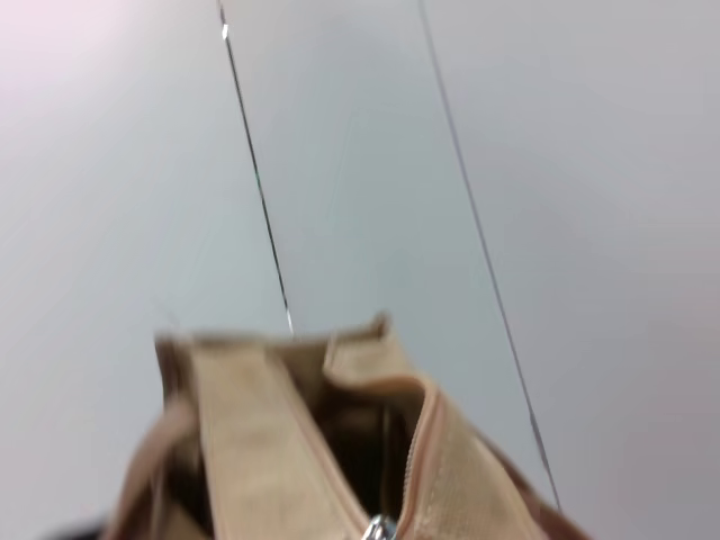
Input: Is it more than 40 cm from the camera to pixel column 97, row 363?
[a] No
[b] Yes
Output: b
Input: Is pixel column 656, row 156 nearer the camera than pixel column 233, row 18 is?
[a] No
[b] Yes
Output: b
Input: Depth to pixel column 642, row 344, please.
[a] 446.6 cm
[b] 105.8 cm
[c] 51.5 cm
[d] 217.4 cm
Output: c
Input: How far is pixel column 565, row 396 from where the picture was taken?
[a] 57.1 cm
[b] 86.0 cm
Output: a
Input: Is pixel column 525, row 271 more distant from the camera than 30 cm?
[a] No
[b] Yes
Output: b
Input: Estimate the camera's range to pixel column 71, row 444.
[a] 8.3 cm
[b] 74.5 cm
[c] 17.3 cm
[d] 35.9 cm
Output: b
